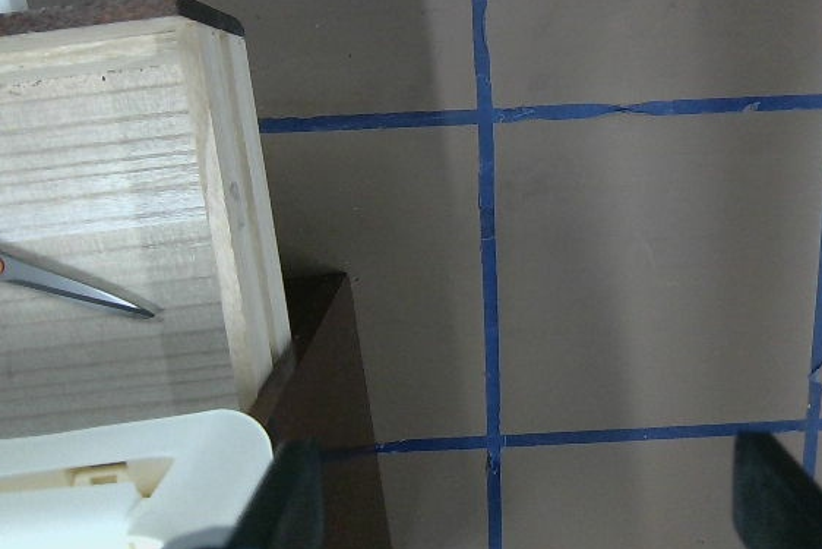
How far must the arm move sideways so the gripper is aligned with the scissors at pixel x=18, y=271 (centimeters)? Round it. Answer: Roughly 24 centimeters to the left for the scissors at pixel x=18, y=271.
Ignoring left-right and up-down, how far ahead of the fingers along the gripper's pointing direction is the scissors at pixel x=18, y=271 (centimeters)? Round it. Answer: About 18 centimeters along the axis.
